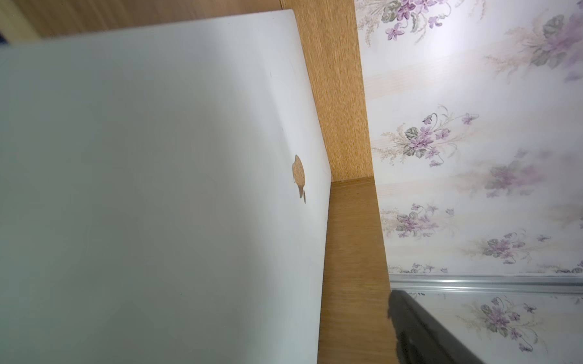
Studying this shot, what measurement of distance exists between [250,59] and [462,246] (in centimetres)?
68.0

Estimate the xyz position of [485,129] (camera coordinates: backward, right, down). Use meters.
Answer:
(-0.389, 0.355, -0.091)

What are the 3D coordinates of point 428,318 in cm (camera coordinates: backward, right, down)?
(-7.6, 4.8, 4.5)

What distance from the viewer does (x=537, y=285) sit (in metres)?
0.557

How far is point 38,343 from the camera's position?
0.042 meters

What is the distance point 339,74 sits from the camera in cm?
26.9

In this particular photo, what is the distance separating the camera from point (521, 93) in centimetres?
34.6

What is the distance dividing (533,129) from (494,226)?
0.235 metres

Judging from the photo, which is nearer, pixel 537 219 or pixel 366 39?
pixel 366 39

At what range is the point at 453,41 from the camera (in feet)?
1.066

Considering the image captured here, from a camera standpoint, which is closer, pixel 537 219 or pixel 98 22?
pixel 98 22

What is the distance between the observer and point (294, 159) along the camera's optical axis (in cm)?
19.1

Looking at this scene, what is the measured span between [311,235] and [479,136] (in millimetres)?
400

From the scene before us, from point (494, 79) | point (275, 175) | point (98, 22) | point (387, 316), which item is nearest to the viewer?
point (98, 22)

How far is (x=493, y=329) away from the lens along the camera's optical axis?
21.55 inches

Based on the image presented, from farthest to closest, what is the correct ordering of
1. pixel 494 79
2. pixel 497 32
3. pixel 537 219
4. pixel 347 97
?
pixel 537 219
pixel 494 79
pixel 497 32
pixel 347 97

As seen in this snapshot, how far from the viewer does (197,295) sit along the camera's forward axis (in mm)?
78

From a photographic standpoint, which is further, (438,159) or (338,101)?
(438,159)

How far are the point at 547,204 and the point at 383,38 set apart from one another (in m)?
0.484

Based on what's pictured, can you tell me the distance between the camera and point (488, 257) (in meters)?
0.565

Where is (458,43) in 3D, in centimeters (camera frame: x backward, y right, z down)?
(-32.5, 25.6, -19.9)

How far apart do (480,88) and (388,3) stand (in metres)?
0.204

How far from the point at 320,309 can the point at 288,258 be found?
9.4 cm
